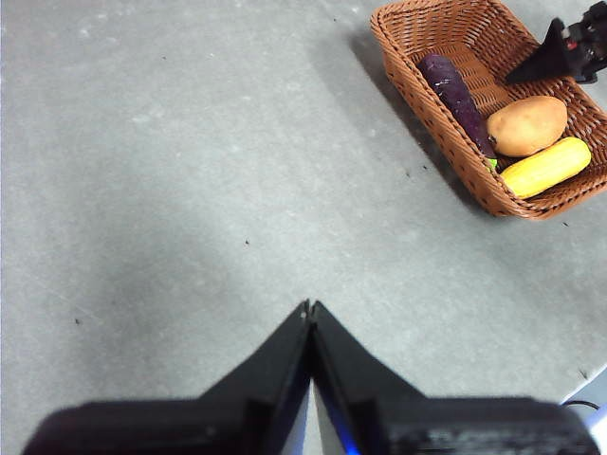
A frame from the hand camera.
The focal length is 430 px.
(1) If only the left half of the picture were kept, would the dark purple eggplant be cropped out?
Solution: yes
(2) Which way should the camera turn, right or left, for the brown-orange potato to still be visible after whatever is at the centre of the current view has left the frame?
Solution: right
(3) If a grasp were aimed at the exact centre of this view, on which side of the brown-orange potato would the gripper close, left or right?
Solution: left
